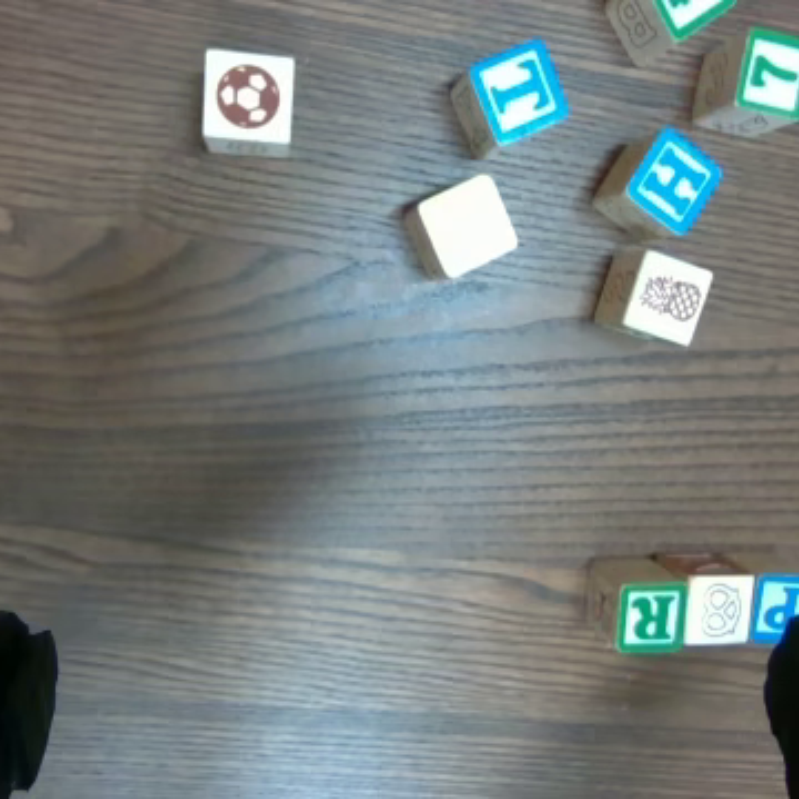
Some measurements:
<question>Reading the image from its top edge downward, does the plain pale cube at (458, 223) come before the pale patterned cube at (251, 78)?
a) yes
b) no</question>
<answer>b) no</answer>
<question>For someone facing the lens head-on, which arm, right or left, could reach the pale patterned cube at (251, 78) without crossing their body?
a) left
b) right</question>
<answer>b) right</answer>
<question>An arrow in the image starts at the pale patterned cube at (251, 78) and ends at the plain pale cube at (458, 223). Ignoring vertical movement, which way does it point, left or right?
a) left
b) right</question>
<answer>b) right</answer>
